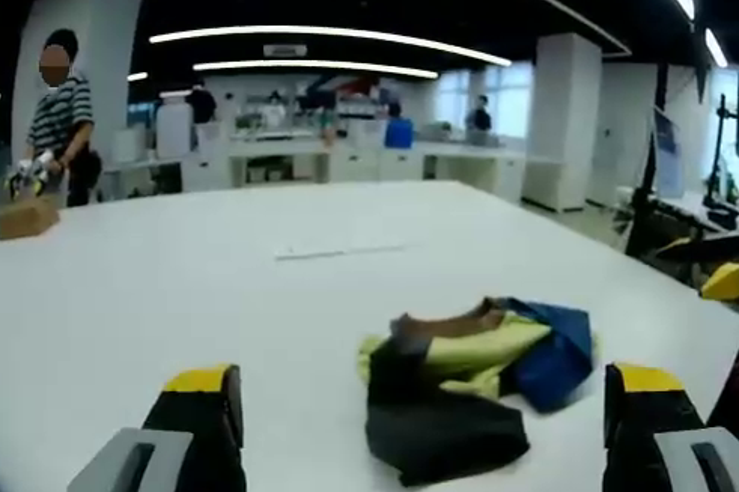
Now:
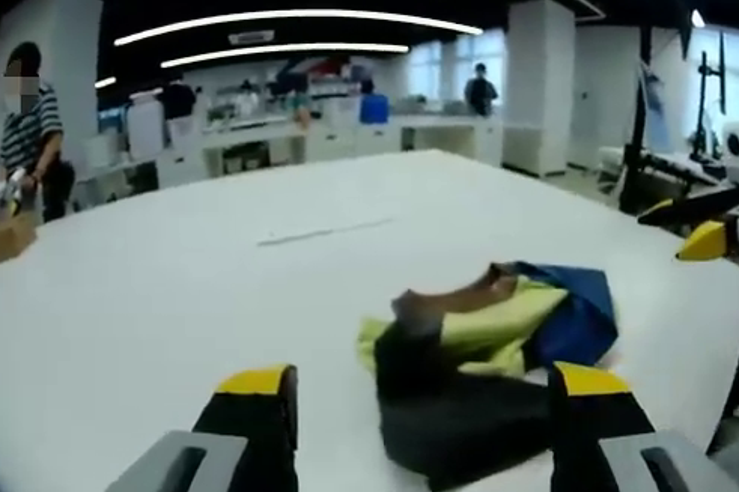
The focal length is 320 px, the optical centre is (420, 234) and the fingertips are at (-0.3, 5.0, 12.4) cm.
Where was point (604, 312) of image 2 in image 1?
[582, 349]
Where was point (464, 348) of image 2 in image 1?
[447, 368]
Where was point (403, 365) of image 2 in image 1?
[393, 378]
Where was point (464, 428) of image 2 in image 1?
[444, 437]
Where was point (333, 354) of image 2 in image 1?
[330, 363]
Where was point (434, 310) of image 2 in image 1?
[425, 333]
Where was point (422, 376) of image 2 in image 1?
[409, 390]
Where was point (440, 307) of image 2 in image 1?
[431, 331]
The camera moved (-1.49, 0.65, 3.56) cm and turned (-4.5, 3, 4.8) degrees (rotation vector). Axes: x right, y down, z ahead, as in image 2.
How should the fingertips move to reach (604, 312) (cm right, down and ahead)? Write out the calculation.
In image 1: (582, 349)
Lens distortion: significant, but it mostly cancels in the depth
With the camera's turn undone = (582, 349) rotated by (4.5, -3, -4.8) degrees = (566, 306)
Shift in x = 566 - 604 = -38 px
Pixels from centre = 566 - 420 = 146 px
Depth = (focal length * move right - pixels from centre * move ahead) / shift = (320 * (-1.49) - 146 * 3.56) / (-38) = (-476.8 - 519.76) / (-38) = -996.56 / (-38) = 26.2 cm
Right of the camera ≈ 17.5 cm
Down from the camera ≈ 7.4 cm
Offset = (right, down, depth) - fingertips = (17.5, 7.4, 26.2) - (-0.3, 5.0, 12.4) = (17.8, 2.4, 13.8) cm
Between the fingers? no
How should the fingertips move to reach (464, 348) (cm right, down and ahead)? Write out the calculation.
In image 1: (447, 368)
Lens distortion: small
With the camera's turn undone = (447, 368) rotated by (4.5, -3, -4.8) degrees = (439, 337)
Shift in x = 439 - 464 = -25 px
Pixels from centre = 439 - 420 = 19 px
Depth = (focal length * move right - pixels from centre * move ahead) / shift = (320 * (-1.49) - 19 * 3.56) / (-25) = (-476.8 - 67.64) / (-25) = -544.44 / (-25) = 21.8 cm
Right of the camera ≈ 3.1 cm
Down from the camera ≈ 8.2 cm
Offset = (right, down, depth) - fingertips = (3.1, 8.2, 21.8) - (-0.3, 5.0, 12.4) = (3.4, 3.2, 9.4) cm
Between the fingers? no
